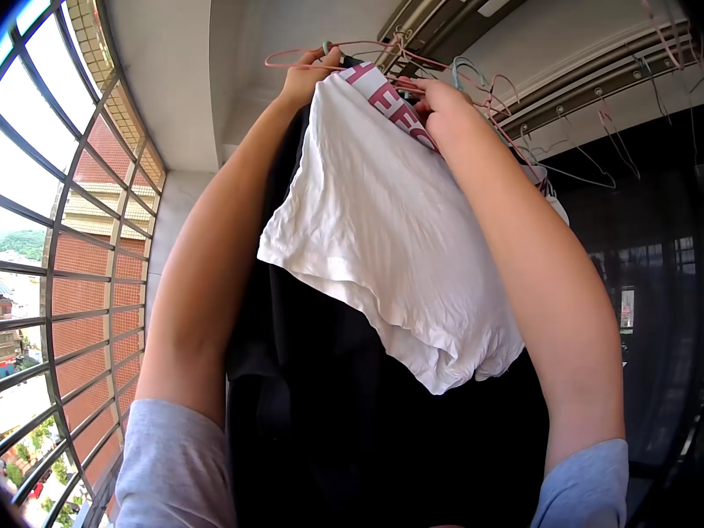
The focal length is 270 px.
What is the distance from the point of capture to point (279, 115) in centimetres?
23.6

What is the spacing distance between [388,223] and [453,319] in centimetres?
9.7

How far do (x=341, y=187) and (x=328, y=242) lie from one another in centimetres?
4.5

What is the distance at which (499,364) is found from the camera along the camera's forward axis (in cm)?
23.6

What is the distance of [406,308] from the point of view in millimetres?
203

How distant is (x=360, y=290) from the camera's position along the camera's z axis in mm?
176

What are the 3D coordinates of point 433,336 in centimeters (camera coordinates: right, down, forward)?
(6.4, 5.8, 20.2)

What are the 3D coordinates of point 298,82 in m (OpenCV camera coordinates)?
(-0.062, -0.208, 0.257)

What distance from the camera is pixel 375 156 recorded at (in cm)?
23.7

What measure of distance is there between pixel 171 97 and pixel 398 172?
84.1 cm

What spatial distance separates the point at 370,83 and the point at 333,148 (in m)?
0.10

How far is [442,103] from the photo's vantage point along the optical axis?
0.22 metres

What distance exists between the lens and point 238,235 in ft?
0.63

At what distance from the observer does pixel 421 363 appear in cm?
20.5

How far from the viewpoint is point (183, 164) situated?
1081 mm

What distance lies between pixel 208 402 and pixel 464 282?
0.23 meters

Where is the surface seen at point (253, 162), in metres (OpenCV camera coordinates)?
(-0.085, -0.087, 0.213)
